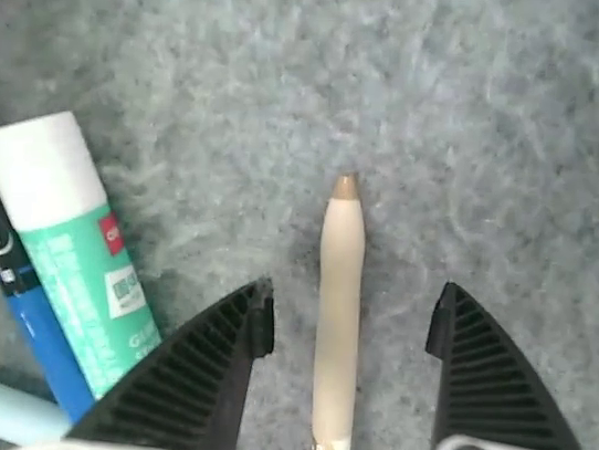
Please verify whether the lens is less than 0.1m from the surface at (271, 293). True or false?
False
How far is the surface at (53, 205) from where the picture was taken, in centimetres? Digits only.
11.2
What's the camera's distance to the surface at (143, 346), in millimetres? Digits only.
125
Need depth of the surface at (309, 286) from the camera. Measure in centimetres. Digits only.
13.7
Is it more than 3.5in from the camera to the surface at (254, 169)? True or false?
True
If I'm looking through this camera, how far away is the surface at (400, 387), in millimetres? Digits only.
146
